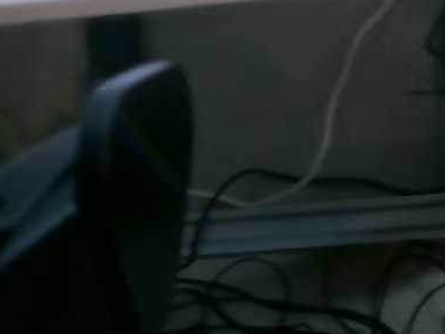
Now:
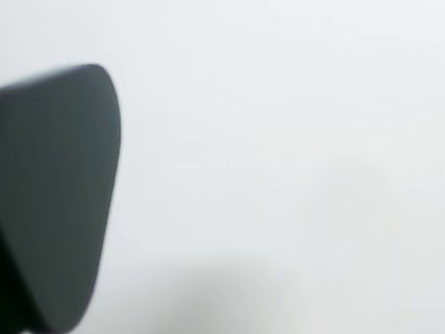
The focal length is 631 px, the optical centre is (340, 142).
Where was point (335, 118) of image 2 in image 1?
out of view
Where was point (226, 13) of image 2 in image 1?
out of view
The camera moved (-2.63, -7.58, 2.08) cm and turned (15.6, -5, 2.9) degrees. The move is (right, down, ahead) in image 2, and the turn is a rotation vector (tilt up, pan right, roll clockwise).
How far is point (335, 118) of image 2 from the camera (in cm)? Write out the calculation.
Same point in image 1: out of view, so can't triangulate
Depth by eye ≈ 21.1 cm
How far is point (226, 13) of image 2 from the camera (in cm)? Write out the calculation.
Same point in image 1: out of view, so can't triangulate
Depth by eye ≈ 23.4 cm
